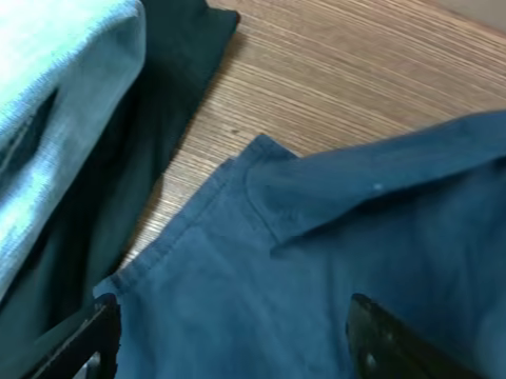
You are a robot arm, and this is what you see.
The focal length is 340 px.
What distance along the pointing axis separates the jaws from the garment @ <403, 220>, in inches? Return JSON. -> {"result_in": 4.5}
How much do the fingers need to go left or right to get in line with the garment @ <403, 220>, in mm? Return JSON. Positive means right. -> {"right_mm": 106}
